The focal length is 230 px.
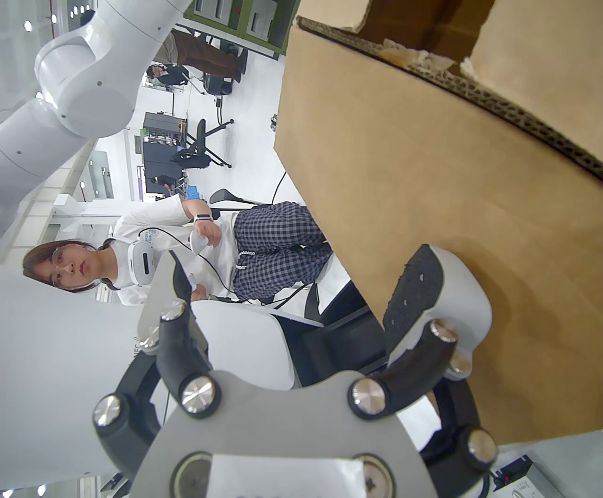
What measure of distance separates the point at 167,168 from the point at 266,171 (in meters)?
3.46

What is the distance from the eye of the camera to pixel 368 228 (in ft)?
0.44

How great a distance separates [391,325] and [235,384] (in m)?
0.06

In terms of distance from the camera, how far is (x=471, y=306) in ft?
0.23

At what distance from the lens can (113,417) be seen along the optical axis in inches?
2.31

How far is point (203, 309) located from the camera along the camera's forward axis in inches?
13.85

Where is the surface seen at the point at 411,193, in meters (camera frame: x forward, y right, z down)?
(0.104, 0.056, -0.022)

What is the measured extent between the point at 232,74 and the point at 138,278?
2.52m

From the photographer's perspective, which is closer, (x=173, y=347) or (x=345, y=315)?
(x=173, y=347)

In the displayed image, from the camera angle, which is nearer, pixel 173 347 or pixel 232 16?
pixel 173 347

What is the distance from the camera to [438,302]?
7.1 cm

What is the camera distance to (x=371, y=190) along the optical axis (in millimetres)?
126

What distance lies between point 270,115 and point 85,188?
503.3cm

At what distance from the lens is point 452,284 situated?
7.3cm

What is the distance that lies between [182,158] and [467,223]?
3.51 metres

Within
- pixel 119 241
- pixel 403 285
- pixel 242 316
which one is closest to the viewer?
pixel 403 285

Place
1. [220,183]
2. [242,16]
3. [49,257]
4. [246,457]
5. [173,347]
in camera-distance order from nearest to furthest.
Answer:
[246,457] < [173,347] < [49,257] < [242,16] < [220,183]

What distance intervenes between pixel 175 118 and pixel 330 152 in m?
5.49

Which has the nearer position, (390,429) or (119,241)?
(390,429)

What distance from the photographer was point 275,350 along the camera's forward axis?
37.1 cm

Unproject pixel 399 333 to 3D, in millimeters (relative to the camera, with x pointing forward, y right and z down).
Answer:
(81, 39, 35)

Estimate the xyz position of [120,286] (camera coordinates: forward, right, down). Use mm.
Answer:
(847, -663, 176)

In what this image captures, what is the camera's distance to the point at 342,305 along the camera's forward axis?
2.495 feet
